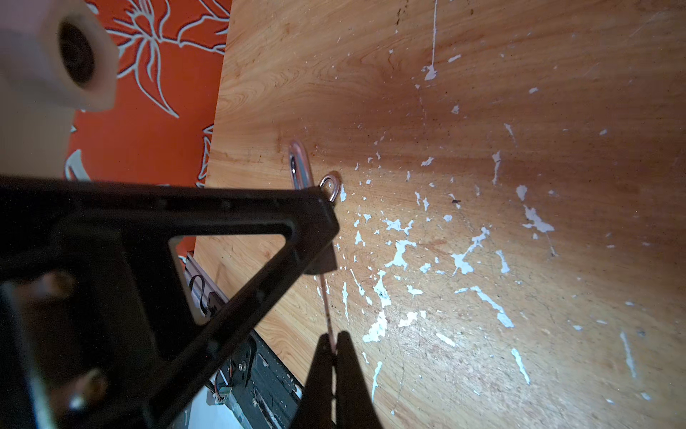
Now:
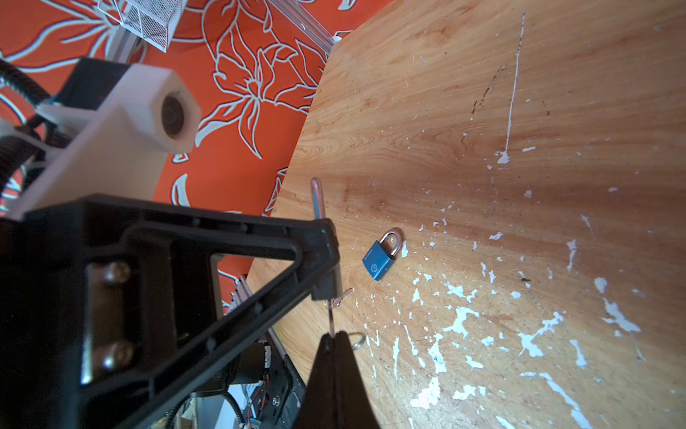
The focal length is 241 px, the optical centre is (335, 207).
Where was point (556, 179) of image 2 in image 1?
[481, 88]
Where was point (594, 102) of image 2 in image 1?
out of view
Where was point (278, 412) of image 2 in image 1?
[246, 375]
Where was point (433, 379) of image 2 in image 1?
[380, 314]
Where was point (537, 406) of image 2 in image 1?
[469, 316]
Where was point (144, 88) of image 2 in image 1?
moved
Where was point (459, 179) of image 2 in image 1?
[389, 105]
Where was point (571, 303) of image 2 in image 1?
[496, 216]
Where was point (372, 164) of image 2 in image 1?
[301, 103]
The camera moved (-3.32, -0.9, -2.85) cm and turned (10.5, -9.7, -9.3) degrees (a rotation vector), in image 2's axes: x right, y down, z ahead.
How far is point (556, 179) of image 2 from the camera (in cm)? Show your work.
Same point in image 1: (481, 88)
Lens distortion: small, but non-square pixels can throw off triangulation
Estimated depth ≈ 20.6 cm
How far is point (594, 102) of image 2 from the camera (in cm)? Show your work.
Same point in image 1: out of view, so can't triangulate
Estimated depth ≈ 20.2 cm
